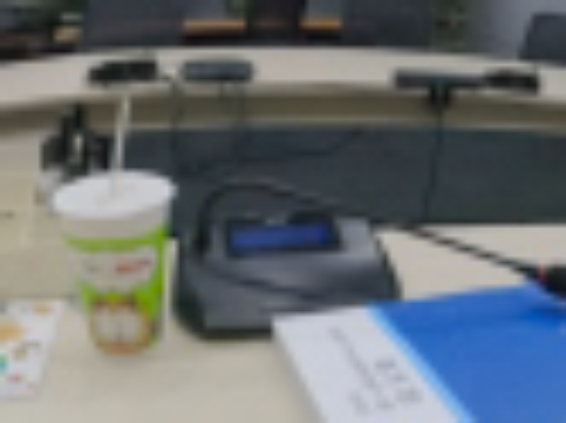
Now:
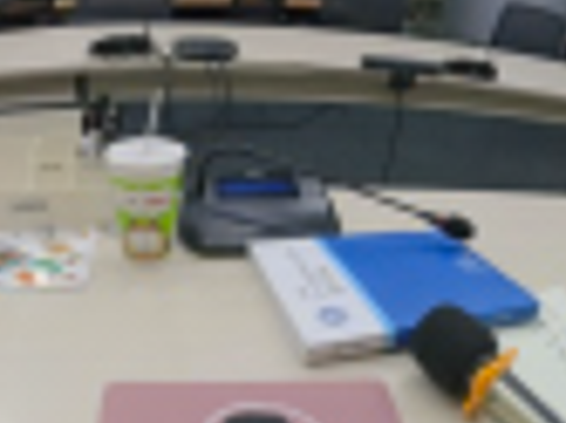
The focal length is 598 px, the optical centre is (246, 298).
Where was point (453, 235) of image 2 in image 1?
[556, 291]
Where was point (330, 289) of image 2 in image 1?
[399, 396]
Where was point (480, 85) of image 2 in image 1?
[524, 99]
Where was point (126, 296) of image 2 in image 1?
[90, 411]
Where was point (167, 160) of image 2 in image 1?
[142, 206]
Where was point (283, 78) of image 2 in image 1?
[306, 101]
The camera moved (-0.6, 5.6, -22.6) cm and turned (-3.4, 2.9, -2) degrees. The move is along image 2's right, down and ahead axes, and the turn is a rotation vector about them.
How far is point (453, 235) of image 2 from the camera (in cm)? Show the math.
In image 1: (556, 291)
Lens distortion: too large to triangulate
Depth by eye: about 73.3 cm
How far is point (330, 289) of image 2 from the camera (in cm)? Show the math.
In image 1: (399, 396)
Lens distortion: small
Corrected for the turn = (399, 396) rotated by (3.4, -2.9, 2) degrees = (363, 364)
Shift in y = 364 - 289 = 75 px
Pixels from centre = 364 - 298 = 66 px
Depth = (focal length * move down - pixels from centre * move ahead) / shift = (598 * 5.6 - 66 * (-22.6)) / 75 = (3348.8 - (-1491.6)) / 75 = 4840.4 / 75 = 64.5 cm
